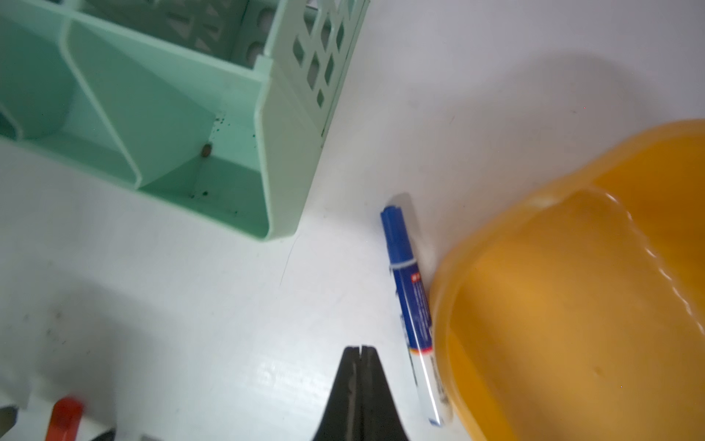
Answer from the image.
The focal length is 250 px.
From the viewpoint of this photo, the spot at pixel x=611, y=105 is 6.2 inches away.
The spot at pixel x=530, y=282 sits 6.2 inches from the camera.
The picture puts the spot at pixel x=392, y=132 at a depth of 6.5 inches.
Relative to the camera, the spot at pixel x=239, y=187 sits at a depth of 6.8 inches.
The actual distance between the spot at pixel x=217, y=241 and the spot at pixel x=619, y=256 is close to 10.4 inches.
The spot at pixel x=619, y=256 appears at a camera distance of 6.1 inches.
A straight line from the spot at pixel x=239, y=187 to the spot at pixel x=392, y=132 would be 4.4 inches long.
